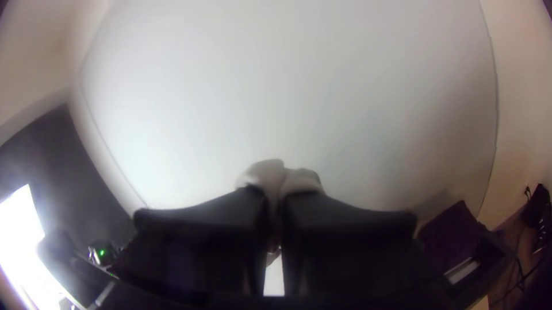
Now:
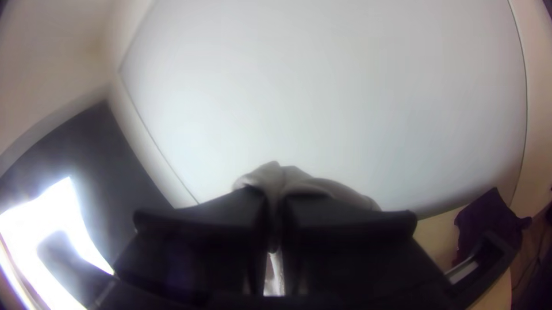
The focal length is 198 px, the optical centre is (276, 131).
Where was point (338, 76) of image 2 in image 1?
[286, 87]
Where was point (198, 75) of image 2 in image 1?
[147, 82]
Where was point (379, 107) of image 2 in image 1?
[330, 121]
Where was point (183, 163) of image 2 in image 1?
[135, 173]
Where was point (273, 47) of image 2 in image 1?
[220, 55]
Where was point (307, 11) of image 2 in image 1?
[258, 17]
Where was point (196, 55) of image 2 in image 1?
[146, 60]
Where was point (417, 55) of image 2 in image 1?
[374, 66]
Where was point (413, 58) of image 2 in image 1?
[369, 69]
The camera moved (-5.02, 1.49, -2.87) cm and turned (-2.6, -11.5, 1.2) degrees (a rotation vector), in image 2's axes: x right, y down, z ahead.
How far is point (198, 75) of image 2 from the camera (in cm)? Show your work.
Same point in image 1: (147, 82)
Lens distortion: too large to triangulate
Depth ~ 74.0 cm
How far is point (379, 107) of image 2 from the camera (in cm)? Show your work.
Same point in image 1: (330, 121)
Lens distortion: too large to triangulate
Depth ~ 50.6 cm
